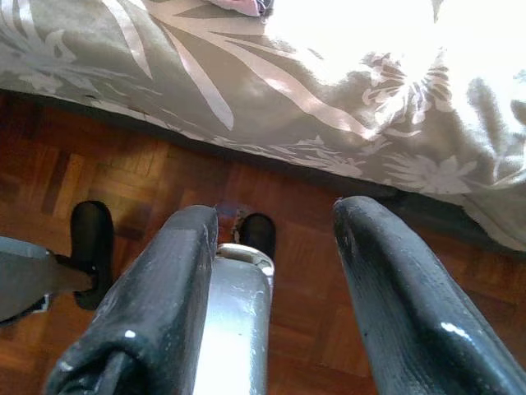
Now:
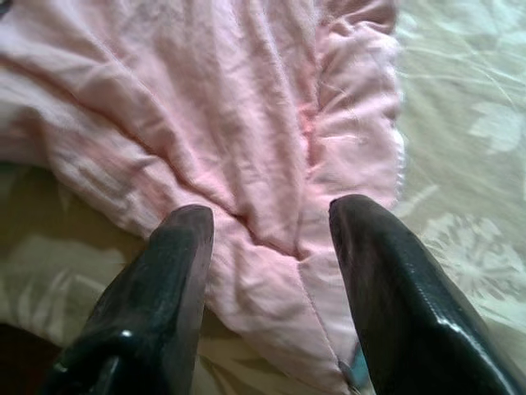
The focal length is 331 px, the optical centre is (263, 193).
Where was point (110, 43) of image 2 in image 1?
out of view
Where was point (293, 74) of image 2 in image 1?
out of view
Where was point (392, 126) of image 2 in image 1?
out of view
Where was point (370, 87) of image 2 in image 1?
out of view
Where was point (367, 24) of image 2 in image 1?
out of view
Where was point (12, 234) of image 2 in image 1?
out of view
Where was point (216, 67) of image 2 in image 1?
out of view
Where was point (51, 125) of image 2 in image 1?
out of view
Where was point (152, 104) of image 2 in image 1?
out of view
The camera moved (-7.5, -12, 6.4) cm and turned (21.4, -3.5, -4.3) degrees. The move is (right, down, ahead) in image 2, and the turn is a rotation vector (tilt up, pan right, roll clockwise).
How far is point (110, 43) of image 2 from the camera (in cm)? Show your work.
Same point in image 1: out of view, so can't triangulate
Depth by eye: about 16.3 cm
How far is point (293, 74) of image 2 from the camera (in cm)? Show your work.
Same point in image 1: out of view, so can't triangulate
Depth by eye: about 17.7 cm
